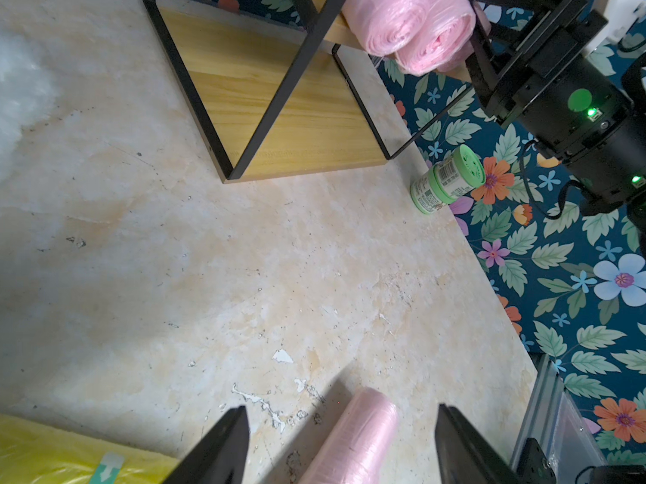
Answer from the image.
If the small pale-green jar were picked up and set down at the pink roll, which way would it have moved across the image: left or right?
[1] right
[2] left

2

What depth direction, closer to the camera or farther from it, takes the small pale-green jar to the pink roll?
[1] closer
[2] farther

1

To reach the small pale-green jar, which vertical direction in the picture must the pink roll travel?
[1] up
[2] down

1

